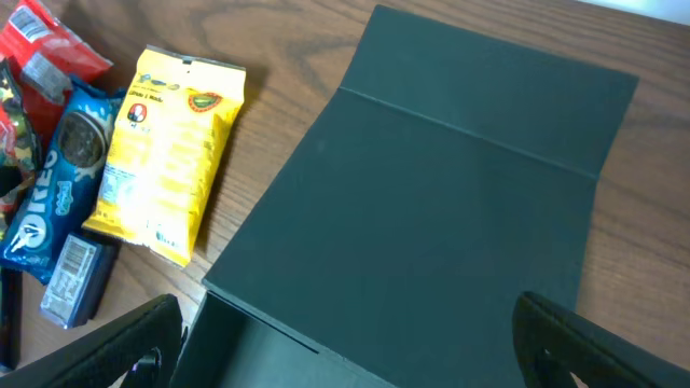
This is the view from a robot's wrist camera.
Q: If this photo were flipped left to right, would the red snack packet seen at [49, 54] appear to the right or left of the yellow foil snack packet seen at [185, 93]?
A: right
Q: If a person described the yellow foil snack packet seen at [185, 93] as being to the left of the red snack packet seen at [49, 54] here, did they make an error?
A: yes
